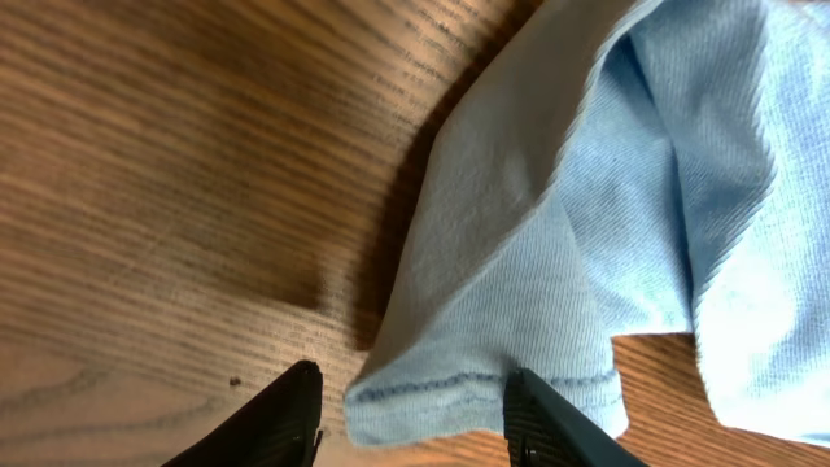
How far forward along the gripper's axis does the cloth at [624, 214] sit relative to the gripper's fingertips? 0.022 m
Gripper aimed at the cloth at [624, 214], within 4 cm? no
